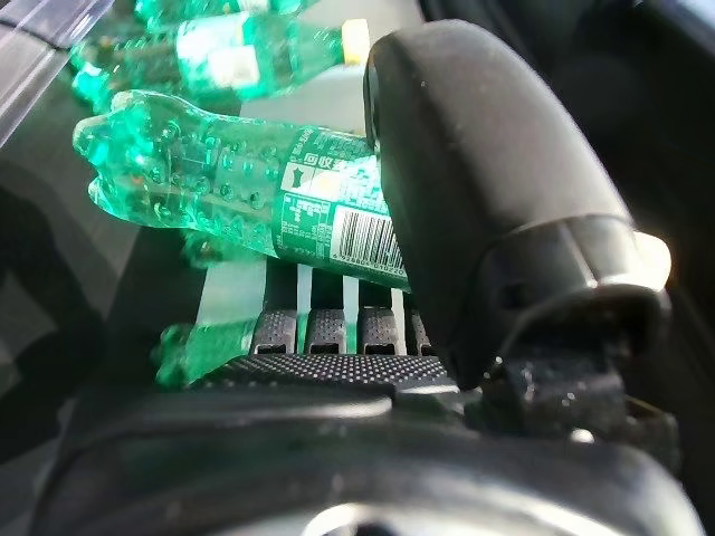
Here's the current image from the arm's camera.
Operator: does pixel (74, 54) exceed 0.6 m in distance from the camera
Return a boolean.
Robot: False
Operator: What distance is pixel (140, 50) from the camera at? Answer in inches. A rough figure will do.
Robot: Approximately 10 in.
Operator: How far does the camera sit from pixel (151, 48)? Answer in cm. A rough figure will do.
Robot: The camera is 25 cm from pixel (151, 48).
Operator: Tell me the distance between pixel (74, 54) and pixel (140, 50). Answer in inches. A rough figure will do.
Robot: My estimate is 2 in.
